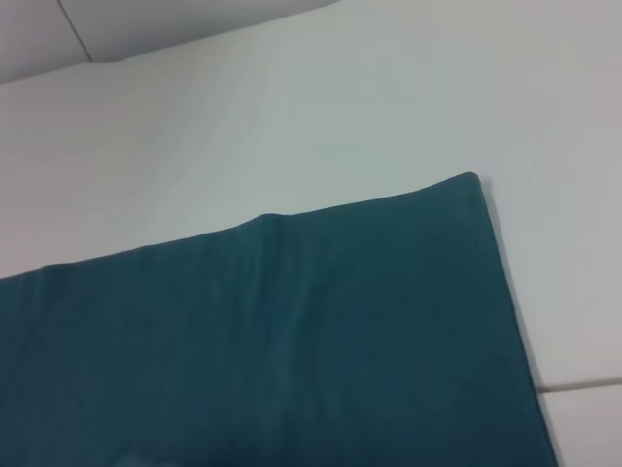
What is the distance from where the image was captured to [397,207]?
433 mm

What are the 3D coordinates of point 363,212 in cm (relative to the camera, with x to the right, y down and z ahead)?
(3.5, -1.7, 43.8)

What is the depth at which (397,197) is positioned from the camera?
44.2 centimetres

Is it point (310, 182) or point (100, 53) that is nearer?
point (310, 182)

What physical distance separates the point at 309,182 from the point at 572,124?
0.679ft

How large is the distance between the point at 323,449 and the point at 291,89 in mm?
400

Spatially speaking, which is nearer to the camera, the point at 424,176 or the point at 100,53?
the point at 424,176

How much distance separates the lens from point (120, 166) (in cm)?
58.9

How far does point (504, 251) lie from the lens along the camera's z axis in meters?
0.38

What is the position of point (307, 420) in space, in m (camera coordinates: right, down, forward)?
(-0.005, 0.102, 0.325)

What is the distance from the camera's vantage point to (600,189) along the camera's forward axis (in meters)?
0.39

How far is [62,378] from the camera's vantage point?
0.40m

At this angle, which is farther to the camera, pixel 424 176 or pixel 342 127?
pixel 342 127

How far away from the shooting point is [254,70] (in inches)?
26.34

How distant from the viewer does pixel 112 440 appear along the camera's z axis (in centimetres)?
35.1

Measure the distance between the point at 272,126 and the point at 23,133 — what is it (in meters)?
0.34

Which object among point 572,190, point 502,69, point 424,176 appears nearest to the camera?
point 572,190

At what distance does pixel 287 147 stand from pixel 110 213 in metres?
0.17

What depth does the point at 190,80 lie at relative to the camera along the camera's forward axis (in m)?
0.69

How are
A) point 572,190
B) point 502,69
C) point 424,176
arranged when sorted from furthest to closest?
point 502,69 > point 424,176 > point 572,190

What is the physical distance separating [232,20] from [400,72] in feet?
0.96

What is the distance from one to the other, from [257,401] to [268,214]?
0.555ft

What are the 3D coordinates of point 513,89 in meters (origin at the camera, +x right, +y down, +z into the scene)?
(0.168, -0.125, 0.505)
